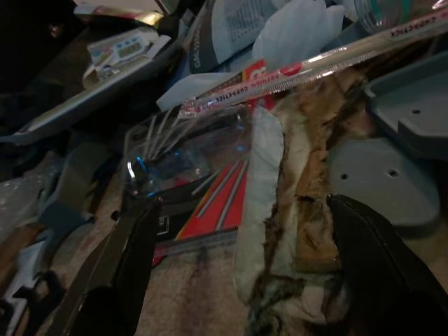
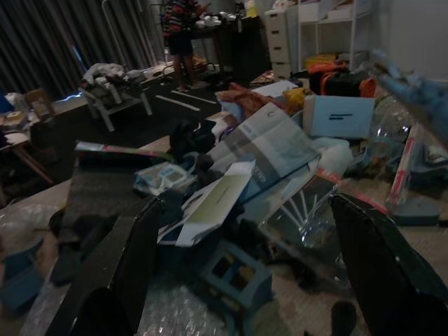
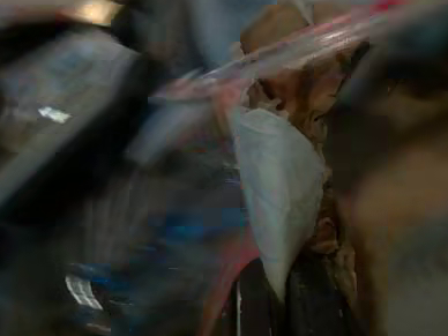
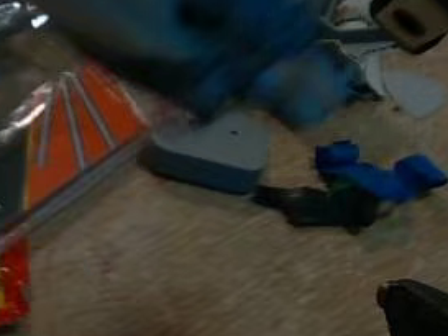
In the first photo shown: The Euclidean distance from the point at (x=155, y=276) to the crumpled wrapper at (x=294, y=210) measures 99 millimetres.
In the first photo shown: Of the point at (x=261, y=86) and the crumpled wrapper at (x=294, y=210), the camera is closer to the crumpled wrapper at (x=294, y=210).
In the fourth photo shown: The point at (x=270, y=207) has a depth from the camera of 274 millimetres.
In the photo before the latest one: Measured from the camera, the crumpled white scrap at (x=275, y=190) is 92 millimetres away.
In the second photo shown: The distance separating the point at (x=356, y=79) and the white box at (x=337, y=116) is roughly 126 millimetres.
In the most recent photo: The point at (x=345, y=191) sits 284 millimetres from the camera.
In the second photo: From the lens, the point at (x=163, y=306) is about 254 millimetres away.
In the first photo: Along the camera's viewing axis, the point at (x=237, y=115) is 175 millimetres out.
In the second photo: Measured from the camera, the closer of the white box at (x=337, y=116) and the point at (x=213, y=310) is the point at (x=213, y=310).
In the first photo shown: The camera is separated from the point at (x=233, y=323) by 120 millimetres.
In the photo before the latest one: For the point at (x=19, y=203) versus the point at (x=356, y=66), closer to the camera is the point at (x=356, y=66).
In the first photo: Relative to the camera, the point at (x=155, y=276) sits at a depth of 163 millimetres.
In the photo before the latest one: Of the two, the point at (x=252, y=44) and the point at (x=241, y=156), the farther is the point at (x=252, y=44).
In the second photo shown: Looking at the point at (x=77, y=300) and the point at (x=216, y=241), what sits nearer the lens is the point at (x=77, y=300).
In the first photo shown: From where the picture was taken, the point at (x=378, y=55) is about 144 millimetres away.
